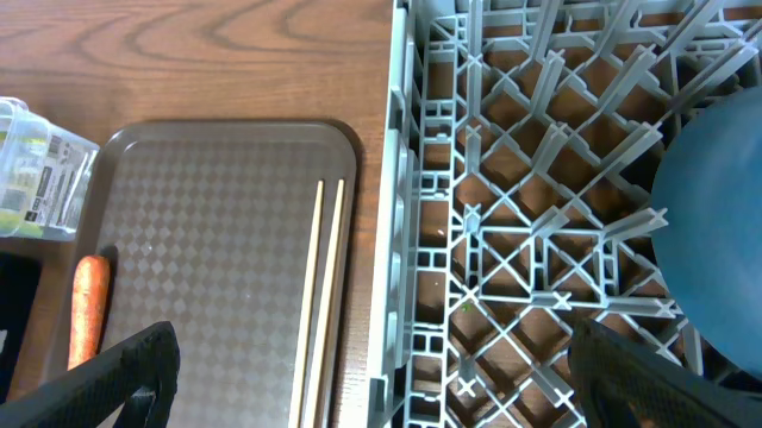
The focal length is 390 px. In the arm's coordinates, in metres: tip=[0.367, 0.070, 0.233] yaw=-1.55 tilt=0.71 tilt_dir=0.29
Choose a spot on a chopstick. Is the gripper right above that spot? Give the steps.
Chopstick: at (303, 342)
Going straight down, the gripper lands at: (441, 323)
Gap right in the image ~ -0.122 m
Gap up in the image ~ -0.018 m
Image right, in the arm's axes = (cos(yaw), sin(yaw)) = (cos(-1.55), sin(-1.55)) = (0.021, -1.000)
Image up, in the arm's axes = (-sin(yaw), cos(yaw)) = (1.000, 0.021)
Move = gap right * image right + gap up * image up = -0.122 * (0.021, -1.000) + (-0.018) * (1.000, 0.021) = (-0.021, 0.122) m
Goal = tip + move = (0.367, 0.070) + (-0.021, 0.122) = (0.346, 0.192) m
Length of the move = sqrt((-0.021)**2 + 0.122**2) = 0.124 m
Lined up (within 0.02 m)? 0.124 >= 0.02, so no
